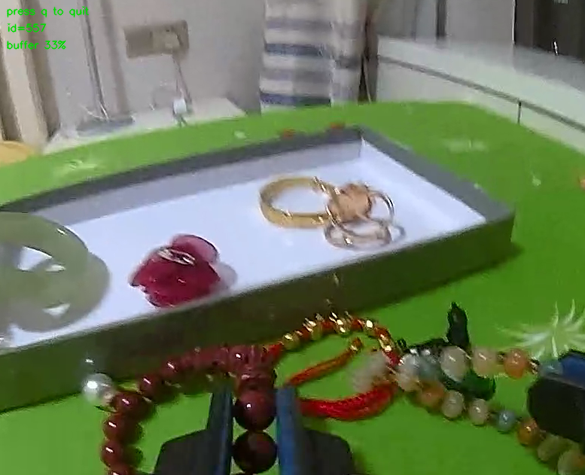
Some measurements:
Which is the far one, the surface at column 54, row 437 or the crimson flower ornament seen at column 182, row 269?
The crimson flower ornament seen at column 182, row 269 is the more distant one.
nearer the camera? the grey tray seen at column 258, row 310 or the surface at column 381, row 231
That's the grey tray seen at column 258, row 310.
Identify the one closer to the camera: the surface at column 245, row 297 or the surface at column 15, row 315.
Going with the surface at column 245, row 297.
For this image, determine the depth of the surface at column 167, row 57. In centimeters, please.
122.3 centimeters from the camera.
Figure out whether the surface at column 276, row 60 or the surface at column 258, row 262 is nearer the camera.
The surface at column 258, row 262, it seems.
